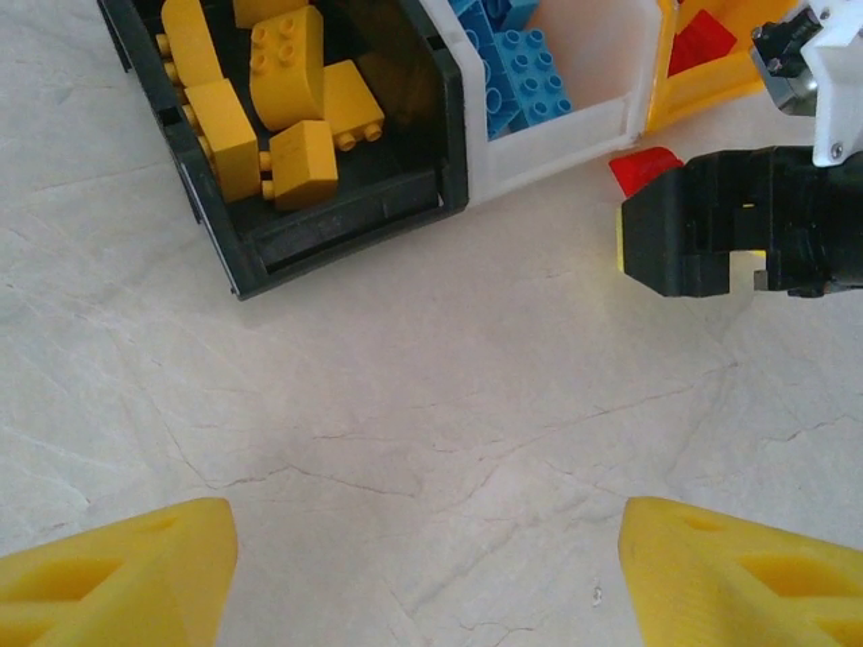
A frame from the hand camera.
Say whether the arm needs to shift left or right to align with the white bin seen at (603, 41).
Pretty sure it's right.
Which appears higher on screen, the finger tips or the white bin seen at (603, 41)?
The white bin seen at (603, 41) is higher in the shot.
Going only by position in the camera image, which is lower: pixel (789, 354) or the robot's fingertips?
The robot's fingertips are lower in the camera image.
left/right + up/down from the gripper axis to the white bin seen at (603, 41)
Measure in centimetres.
The sideways and vertical offset from the gripper's axis to the white bin seen at (603, 41) is 9.8 centimetres right and 8.6 centimetres up.
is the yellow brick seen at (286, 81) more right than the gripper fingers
no
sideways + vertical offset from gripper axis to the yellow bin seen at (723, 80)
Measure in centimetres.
Move the gripper 18.5 centimetres right and 6.7 centimetres up.
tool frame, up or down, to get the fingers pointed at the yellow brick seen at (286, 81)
It's up.
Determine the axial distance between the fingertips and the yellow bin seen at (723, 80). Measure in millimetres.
I'd say 288 millimetres.
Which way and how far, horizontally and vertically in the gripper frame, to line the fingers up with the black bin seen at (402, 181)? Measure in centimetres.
The in-plane displacement from the gripper axis to the black bin seen at (402, 181) amounts to 1.0 centimetres left and 2.6 centimetres up.
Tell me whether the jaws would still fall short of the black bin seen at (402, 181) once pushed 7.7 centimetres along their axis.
yes
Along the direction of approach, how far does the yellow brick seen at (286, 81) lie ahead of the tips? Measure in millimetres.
216 millimetres ahead.
